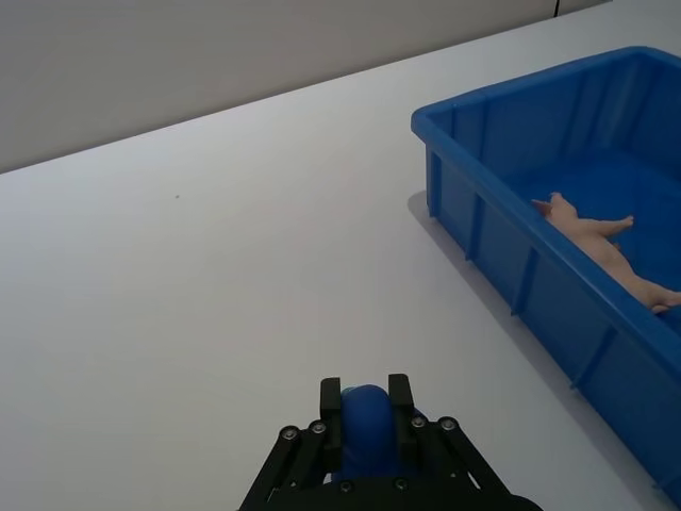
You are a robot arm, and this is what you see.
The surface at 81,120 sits 40.1 cm from the camera.
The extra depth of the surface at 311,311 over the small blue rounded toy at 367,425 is 9.6 cm.
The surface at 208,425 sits 20.6 cm from the camera.
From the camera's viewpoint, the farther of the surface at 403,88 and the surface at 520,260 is the surface at 403,88.
